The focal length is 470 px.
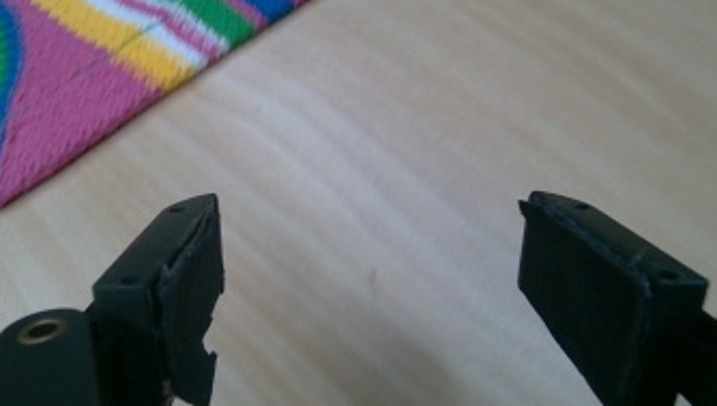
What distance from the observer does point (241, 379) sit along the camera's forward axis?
13.4 centimetres

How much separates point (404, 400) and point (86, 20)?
188 mm

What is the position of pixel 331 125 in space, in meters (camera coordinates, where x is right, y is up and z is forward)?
(-0.010, 0.029, 0.172)

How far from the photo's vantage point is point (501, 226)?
15.9 centimetres

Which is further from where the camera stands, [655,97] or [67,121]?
[655,97]

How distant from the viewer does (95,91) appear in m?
0.169

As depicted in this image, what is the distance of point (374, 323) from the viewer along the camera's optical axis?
143 millimetres

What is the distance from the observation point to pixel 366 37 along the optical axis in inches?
7.57

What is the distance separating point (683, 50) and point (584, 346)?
17.4 centimetres

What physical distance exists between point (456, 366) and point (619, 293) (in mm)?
76

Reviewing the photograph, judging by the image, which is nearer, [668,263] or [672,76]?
[668,263]

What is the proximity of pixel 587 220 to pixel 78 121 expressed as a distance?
0.166 meters

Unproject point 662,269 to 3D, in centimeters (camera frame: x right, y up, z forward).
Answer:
(4.3, -0.9, 6.9)

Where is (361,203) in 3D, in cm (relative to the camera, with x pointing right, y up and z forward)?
(0.1, 0.0, 16.0)

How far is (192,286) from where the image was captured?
0.252 feet

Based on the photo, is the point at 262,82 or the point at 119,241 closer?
the point at 119,241

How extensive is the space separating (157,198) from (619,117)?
0.172 meters

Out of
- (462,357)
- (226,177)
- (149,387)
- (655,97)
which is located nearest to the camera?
(149,387)

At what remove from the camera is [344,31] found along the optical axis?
19.4cm

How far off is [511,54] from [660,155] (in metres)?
0.066

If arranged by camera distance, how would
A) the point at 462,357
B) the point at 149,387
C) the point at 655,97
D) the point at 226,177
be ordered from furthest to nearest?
the point at 655,97
the point at 226,177
the point at 462,357
the point at 149,387

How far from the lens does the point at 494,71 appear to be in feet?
0.616

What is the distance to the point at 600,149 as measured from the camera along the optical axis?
17.4 cm
